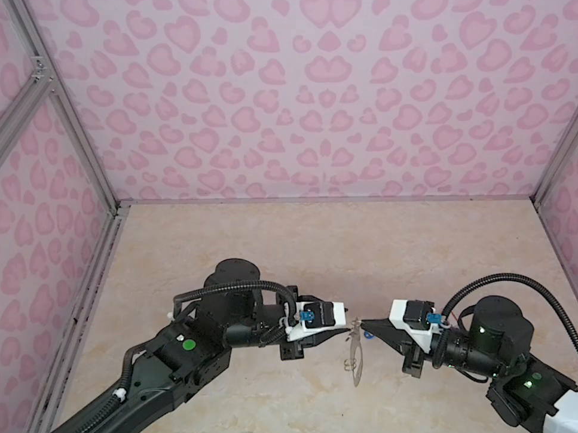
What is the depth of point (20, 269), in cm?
89.4
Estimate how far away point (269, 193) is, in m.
1.250
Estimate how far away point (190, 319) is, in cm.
58.5
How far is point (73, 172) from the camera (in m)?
1.090
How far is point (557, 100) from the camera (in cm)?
102.8
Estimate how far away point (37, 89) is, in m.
0.887
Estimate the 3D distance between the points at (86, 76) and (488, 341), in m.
0.953
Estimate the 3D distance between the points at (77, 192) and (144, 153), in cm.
18.9
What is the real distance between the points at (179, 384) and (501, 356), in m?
0.402
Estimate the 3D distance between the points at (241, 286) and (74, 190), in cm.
75.5
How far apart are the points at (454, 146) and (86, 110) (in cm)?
89.5
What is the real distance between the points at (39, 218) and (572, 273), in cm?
126.2
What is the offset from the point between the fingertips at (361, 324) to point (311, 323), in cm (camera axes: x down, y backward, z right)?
-2.8, 14.1, -8.1
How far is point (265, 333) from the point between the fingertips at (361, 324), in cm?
16.9
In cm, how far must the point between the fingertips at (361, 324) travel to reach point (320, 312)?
17.1
